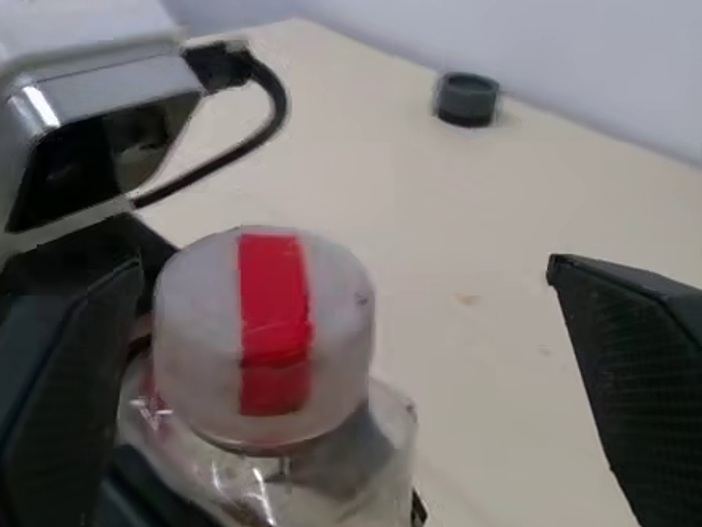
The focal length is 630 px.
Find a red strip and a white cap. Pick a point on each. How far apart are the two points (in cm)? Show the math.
Red strip: at (276, 390), depth ≈ 9.4 cm
White cap: at (262, 307), depth ≈ 9.7 cm
Offset across the image ≈ 1.2 cm
Depth offset = 9.7 − 9.4 = 0.3 cm
Straight-line distance = √(offset across the image² + depth offset²) = √(1.2² + 0.3²) = 1.2 cm
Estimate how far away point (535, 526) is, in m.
0.255
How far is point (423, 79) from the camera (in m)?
0.677
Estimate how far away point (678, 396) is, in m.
0.071
